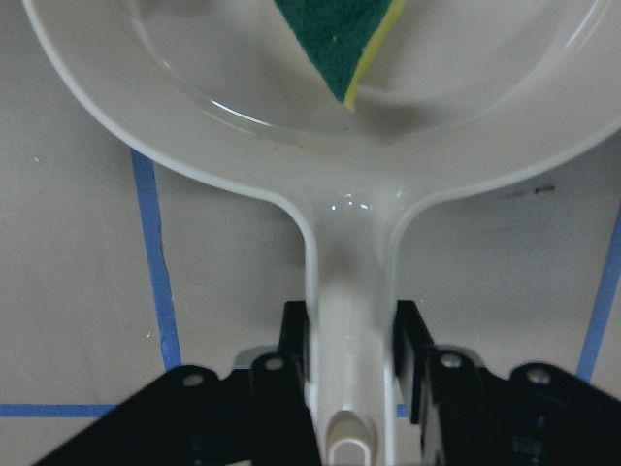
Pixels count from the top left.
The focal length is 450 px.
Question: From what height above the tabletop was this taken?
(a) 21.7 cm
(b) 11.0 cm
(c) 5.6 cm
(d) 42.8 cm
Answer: a

